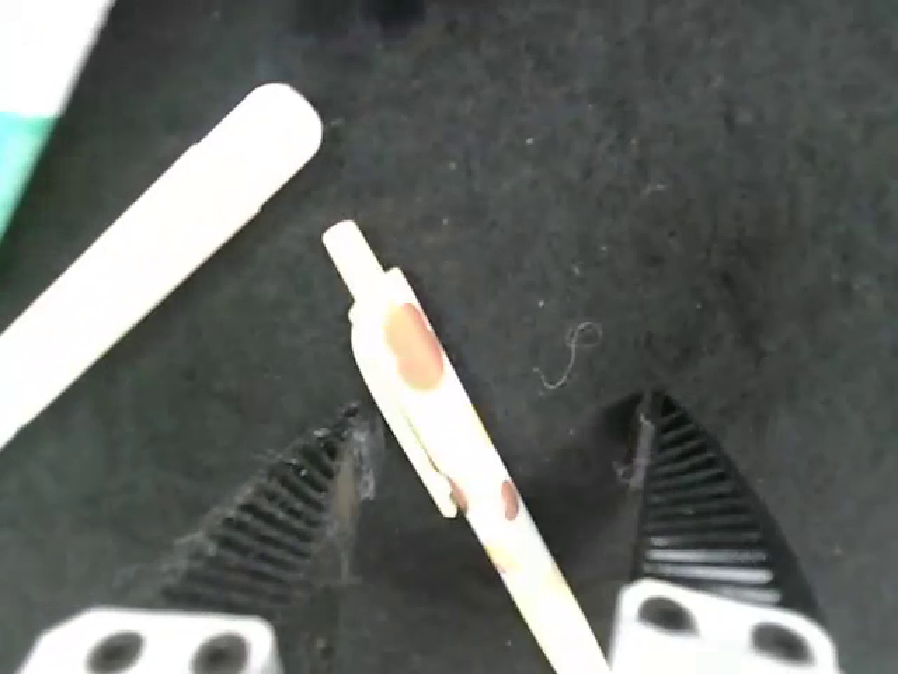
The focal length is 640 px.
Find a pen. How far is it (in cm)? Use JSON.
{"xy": [407, 371], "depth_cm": 11.6}
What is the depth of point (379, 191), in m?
0.105
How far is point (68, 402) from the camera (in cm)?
11.7
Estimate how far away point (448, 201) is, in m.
0.106
